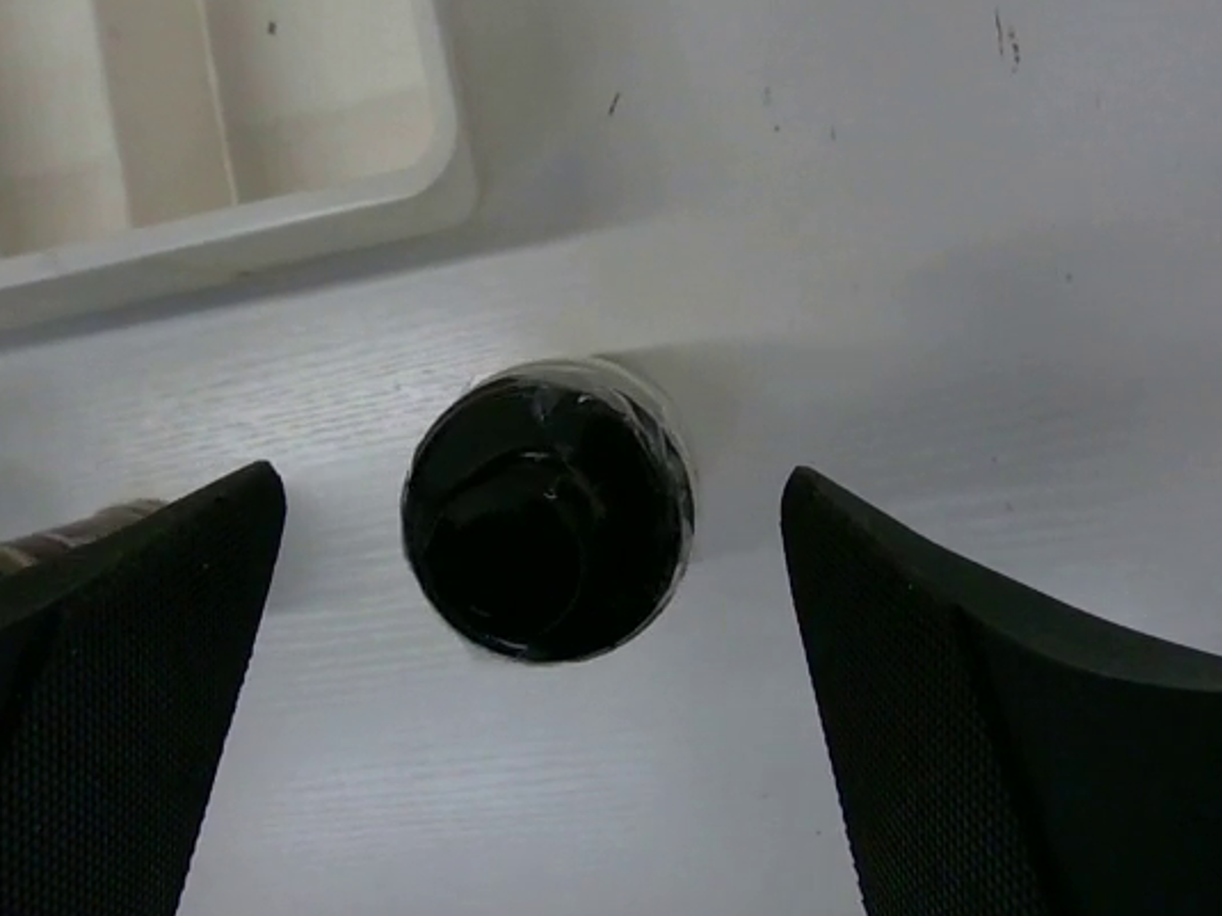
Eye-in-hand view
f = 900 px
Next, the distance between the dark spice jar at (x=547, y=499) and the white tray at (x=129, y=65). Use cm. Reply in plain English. Just about 17.1 cm.
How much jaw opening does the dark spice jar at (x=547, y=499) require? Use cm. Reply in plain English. About 5.5 cm, judging by the image.
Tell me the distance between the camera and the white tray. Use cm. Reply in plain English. That's 23.3 cm.
